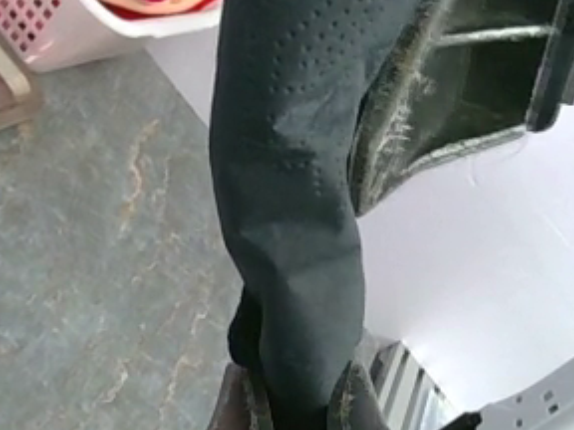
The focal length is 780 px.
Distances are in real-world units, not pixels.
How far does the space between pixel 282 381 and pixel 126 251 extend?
0.512 metres

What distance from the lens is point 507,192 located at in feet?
2.699

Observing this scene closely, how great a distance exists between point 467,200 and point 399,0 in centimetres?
75.1

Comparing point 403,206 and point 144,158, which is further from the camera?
point 403,206

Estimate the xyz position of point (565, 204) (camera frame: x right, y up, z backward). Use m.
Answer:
(0.290, 0.011, -0.806)

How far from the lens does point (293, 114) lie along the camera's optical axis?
0.110 m

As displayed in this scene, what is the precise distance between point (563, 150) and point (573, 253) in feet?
0.375

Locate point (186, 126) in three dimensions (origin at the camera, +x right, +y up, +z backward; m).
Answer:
(-0.103, 0.090, -0.818)

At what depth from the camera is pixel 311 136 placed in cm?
11.2

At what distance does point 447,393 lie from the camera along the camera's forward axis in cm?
92.7

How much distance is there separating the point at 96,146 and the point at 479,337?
48.5cm

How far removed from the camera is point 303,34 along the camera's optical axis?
10.6 centimetres

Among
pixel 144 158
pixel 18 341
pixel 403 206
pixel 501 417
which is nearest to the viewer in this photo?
pixel 18 341

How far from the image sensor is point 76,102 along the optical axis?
68.5cm

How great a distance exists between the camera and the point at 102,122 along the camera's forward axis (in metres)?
0.699

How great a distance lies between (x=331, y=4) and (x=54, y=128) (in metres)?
0.569

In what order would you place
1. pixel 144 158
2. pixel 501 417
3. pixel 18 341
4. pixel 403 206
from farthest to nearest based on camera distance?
pixel 403 206 > pixel 144 158 > pixel 501 417 > pixel 18 341

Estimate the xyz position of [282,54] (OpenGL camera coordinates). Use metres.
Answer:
(-0.001, 0.021, -0.106)

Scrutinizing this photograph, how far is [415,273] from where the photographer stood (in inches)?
34.91

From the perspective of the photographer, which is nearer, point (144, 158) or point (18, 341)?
point (18, 341)

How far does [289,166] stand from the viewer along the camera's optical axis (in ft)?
0.368

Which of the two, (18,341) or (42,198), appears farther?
(42,198)
